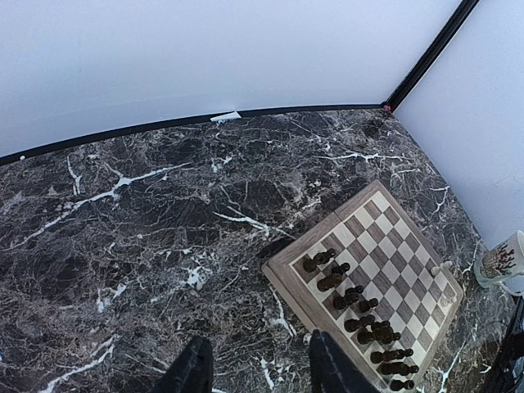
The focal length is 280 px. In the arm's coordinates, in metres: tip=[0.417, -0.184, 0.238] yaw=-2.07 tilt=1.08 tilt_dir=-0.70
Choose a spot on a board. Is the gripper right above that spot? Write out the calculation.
Board: pixel (370, 231)
Where the gripper would land: (191, 363)
Gap right in the picture: about 0.256 m
Gap up in the picture: about 0.190 m
Picture right, in the arm's axes = (cos(yaw), sin(yaw)) = (cos(-2.07), sin(-2.07)) = (-0.479, -0.878)
Picture up, in the arm's axes = (-sin(yaw), cos(yaw)) = (0.878, -0.479)
Move = gap right * picture right + gap up * picture up = 0.256 * (-0.479, -0.878) + 0.190 * (0.878, -0.479) = (0.044, -0.316) m
New position = tip + move = (0.417, -0.184) + (0.044, -0.316) = (0.461, -0.500) m
Distance to move = sqrt(0.044^2 + (-0.316)^2) = 0.319 m
Lined up (within 0.02 m)? 0.319 >= 0.02, so no
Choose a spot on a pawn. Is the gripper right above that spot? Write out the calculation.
Pawn: pixel (366, 304)
Where the gripper would land: (191, 363)
Gap right in the picture: about 0.218 m
Gap up in the picture: about 0.070 m
Picture right, in the arm's axes = (cos(yaw), sin(yaw)) = (cos(-2.07), sin(-2.07)) = (-0.479, -0.878)
Picture up, in the arm's axes = (-sin(yaw), cos(yaw)) = (0.878, -0.479)
Move = gap right * picture right + gap up * picture up = 0.218 * (-0.479, -0.878) + 0.070 * (0.878, -0.479) = (-0.043, -0.225) m
New position = tip + move = (0.417, -0.184) + (-0.043, -0.225) = (0.374, -0.409) m
Distance to move = sqrt((-0.043)^2 + (-0.225)^2) = 0.229 m
Lined up (within 0.02 m)? 0.229 >= 0.02, so no
